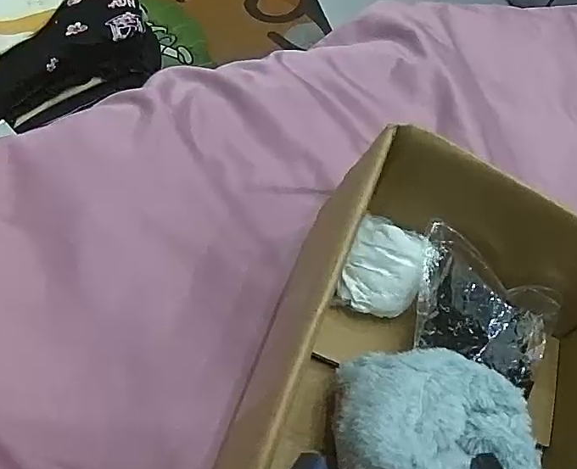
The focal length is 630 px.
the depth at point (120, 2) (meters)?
It's 0.842 metres away.
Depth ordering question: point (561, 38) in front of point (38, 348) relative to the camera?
No.
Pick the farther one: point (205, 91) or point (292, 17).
Looks like point (292, 17).
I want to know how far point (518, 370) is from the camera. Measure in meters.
About 0.270 metres from the camera.
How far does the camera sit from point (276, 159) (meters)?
Maybe 0.351 metres.
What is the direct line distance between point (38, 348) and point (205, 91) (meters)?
0.177 metres
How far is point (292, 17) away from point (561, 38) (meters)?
Best guess: 0.716 metres.
